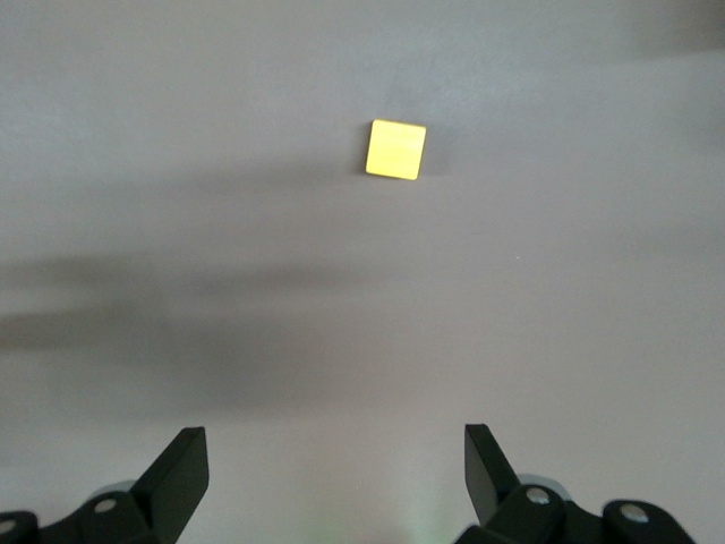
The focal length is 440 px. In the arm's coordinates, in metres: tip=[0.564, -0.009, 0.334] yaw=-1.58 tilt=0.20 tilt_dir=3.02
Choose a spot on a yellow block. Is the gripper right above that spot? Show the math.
Yellow block: at (397, 142)
Where the gripper would land: (358, 234)
Error right in the image: about 0.039 m
Error up in the image: about 0.098 m
Image right, in the arm's axes = (cos(yaw), sin(yaw)) = (cos(-1.58), sin(-1.58)) = (-0.009, -1.000)
Image up, in the arm's axes = (-sin(yaw), cos(yaw)) = (1.000, -0.009)
Move = error right * image right + error up * image up = 0.039 * (-0.009, -1.000) + 0.098 * (1.000, -0.009) = (0.098, -0.040) m
Target = tip + move = (0.564, -0.009) + (0.098, -0.040) = (0.662, -0.049) m
Distance to move = sqrt(0.098^2 + (-0.040)^2) = 0.106 m
Lined up (within 0.02 m)? 0.106 >= 0.02, so no
